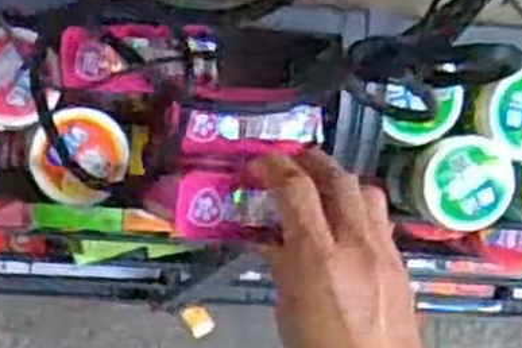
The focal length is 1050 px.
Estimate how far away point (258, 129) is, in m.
0.563
